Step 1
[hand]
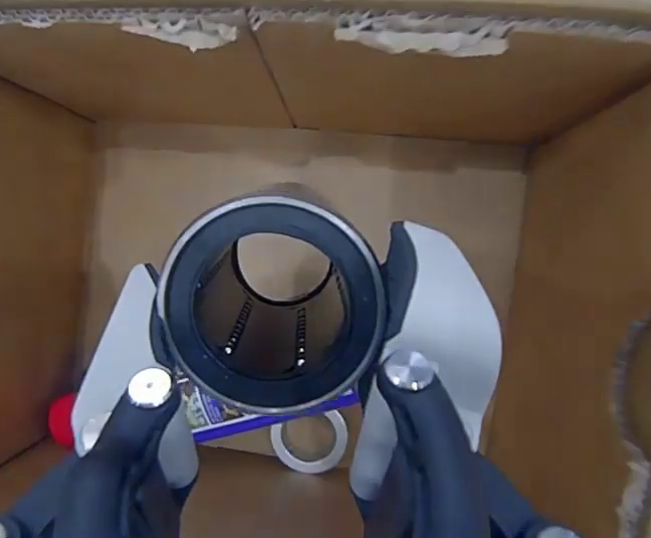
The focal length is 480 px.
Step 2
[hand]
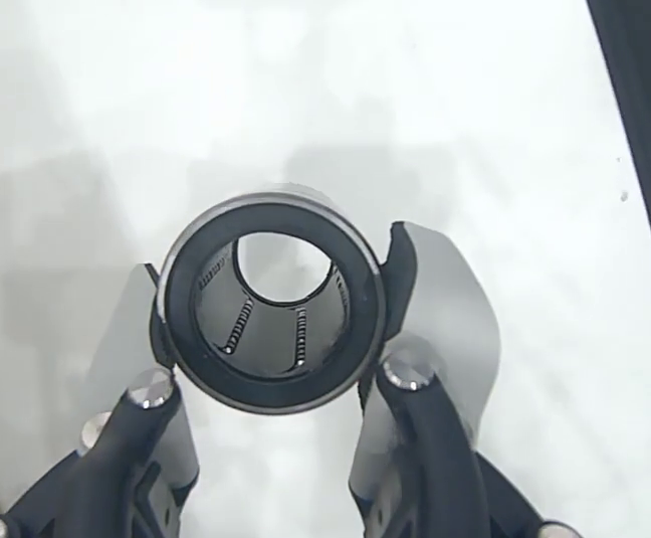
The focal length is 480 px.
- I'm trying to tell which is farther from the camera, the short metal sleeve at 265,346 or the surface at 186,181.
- The surface at 186,181.
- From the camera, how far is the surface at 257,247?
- 8.6 in.
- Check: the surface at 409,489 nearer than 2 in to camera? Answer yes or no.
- No.
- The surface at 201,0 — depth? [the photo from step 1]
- 6.3 in.
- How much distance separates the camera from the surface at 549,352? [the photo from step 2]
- 9.1 in.
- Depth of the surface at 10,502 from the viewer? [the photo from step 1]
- 8.9 in.
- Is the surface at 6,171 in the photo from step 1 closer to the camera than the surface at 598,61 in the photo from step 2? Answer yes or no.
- No.
